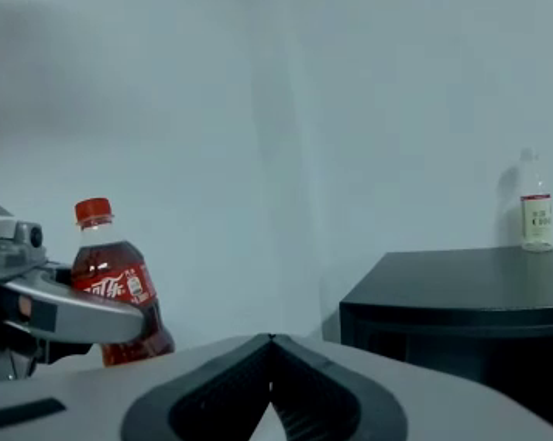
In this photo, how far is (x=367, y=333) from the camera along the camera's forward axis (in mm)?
251

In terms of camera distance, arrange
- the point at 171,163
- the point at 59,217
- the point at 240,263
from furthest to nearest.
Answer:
the point at 240,263 → the point at 171,163 → the point at 59,217

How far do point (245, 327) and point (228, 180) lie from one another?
1.256 feet

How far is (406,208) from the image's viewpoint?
0.516m

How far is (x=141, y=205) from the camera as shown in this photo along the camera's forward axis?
0.400 metres

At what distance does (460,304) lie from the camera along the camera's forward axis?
20.2cm

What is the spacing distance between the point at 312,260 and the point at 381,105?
17.24 inches

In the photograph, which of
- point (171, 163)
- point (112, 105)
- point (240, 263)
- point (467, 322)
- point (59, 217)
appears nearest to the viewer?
point (467, 322)

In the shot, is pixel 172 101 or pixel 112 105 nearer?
pixel 112 105

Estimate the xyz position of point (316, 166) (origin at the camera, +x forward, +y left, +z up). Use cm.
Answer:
(63.4, -11.1, 15.0)

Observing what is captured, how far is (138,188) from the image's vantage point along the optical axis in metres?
0.397

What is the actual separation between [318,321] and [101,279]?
1.908 feet

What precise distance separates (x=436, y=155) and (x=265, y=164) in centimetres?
44.9

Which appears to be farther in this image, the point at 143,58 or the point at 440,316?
the point at 143,58

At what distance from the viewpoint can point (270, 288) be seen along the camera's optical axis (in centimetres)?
66.8

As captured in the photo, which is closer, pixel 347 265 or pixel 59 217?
pixel 59 217

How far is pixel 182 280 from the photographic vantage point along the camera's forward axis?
45.2 centimetres

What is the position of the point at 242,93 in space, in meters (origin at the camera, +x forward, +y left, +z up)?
(0.645, 0.101, 0.378)

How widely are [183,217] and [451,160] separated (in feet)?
1.974

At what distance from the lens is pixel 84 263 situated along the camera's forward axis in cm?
13.7

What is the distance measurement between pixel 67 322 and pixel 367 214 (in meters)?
0.593

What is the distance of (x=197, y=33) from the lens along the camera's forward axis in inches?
20.38

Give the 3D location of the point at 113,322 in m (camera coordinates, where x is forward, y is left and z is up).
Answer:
(0.122, 0.102, -0.064)
